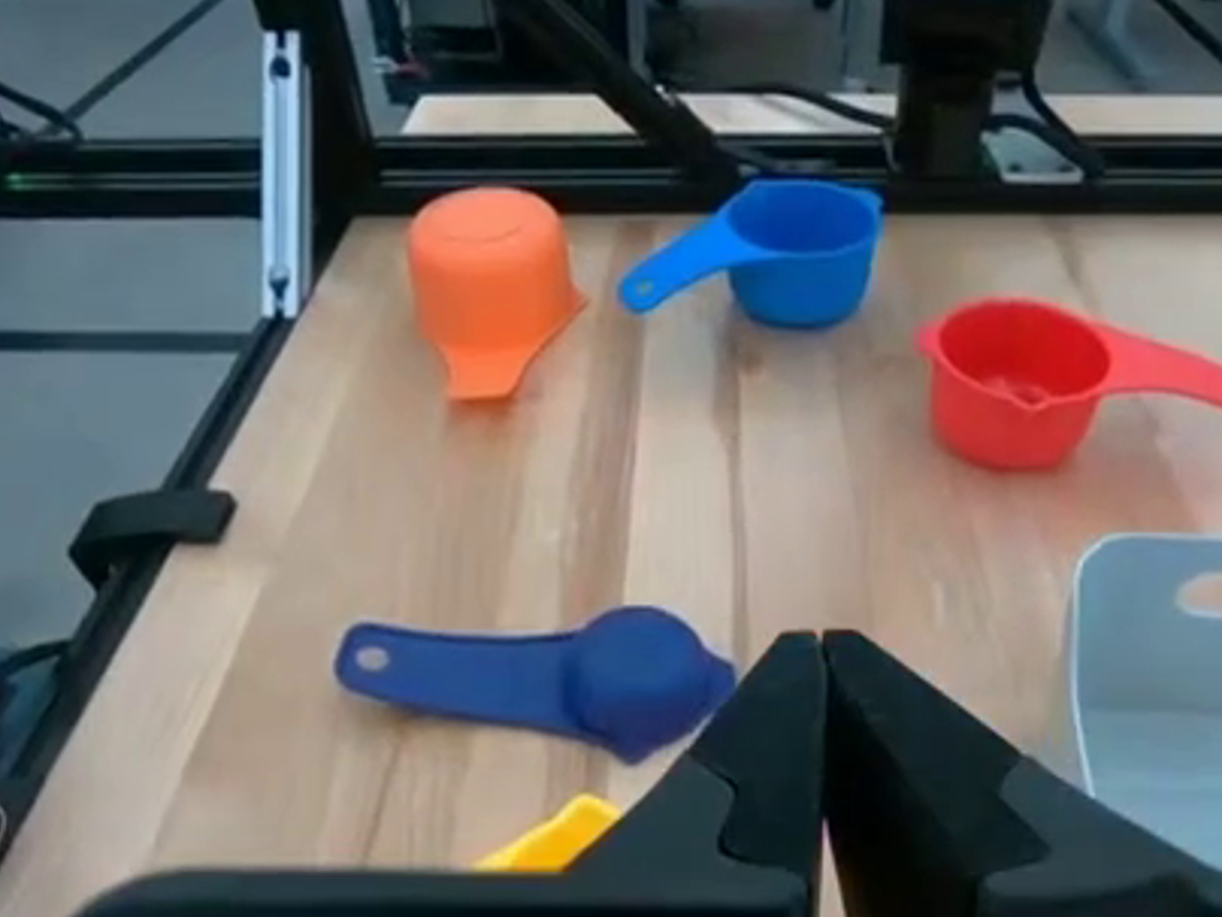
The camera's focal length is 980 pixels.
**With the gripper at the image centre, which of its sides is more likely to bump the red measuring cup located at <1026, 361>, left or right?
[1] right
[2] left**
[1]

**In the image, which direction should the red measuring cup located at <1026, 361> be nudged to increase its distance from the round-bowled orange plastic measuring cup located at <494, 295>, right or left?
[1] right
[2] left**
[1]

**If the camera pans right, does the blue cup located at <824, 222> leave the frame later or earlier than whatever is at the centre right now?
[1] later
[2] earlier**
[1]

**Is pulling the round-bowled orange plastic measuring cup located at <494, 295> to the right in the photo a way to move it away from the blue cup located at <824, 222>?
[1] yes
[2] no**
[2]

